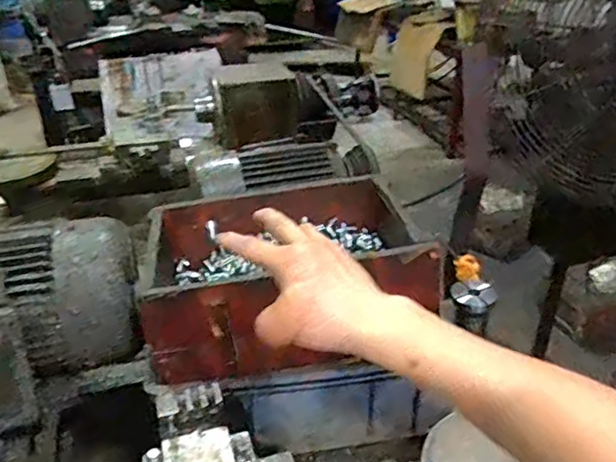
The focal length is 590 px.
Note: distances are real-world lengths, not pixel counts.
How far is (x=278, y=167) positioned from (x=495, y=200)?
1.927 meters

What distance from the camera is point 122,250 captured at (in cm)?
76.1

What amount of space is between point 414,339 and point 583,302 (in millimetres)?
1982

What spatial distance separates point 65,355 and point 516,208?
2.323 m

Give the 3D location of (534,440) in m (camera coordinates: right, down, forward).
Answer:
(0.130, 0.121, 0.342)

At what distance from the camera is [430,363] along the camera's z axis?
0.372 m

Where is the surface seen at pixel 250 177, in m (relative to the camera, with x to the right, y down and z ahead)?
(-0.104, -0.096, 1.066)

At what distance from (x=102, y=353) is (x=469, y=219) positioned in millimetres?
2180

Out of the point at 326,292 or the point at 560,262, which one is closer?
the point at 326,292

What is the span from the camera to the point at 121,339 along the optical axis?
2.372 ft

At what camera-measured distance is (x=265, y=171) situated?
42.58 inches

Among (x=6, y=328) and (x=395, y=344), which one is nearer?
(x=395, y=344)

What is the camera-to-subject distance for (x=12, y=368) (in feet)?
2.128

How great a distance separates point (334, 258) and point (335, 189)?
0.500 m

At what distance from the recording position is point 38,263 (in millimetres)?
703

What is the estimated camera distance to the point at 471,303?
94.7cm

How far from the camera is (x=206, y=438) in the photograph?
626mm

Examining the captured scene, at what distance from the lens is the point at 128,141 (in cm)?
128.8

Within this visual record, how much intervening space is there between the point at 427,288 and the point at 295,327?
31.8 cm

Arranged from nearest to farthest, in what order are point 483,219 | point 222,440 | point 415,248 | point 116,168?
1. point 222,440
2. point 415,248
3. point 116,168
4. point 483,219

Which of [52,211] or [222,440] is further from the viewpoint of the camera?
[52,211]

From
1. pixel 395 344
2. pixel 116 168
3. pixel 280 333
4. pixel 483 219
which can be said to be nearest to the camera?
pixel 395 344

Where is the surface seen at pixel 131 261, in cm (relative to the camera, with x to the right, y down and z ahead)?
(-22.5, 3.9, 75.8)
